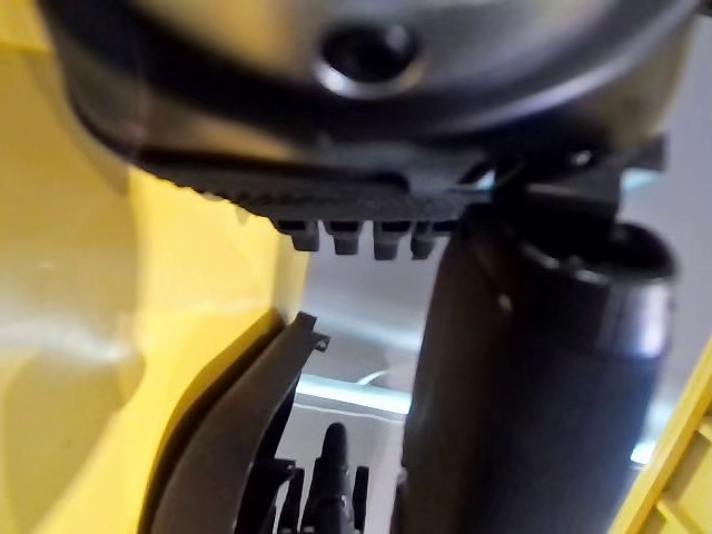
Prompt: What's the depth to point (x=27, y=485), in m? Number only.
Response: 0.084

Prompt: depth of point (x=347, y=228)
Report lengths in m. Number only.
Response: 0.111

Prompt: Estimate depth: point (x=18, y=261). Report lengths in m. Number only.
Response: 0.073

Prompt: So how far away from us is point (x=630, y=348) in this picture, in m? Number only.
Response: 0.042

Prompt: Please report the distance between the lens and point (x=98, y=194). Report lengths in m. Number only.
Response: 0.094

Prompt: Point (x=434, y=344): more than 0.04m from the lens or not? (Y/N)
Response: Y

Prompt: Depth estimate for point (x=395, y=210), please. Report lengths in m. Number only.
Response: 0.071

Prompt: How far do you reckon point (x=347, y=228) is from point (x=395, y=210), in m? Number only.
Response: 0.042

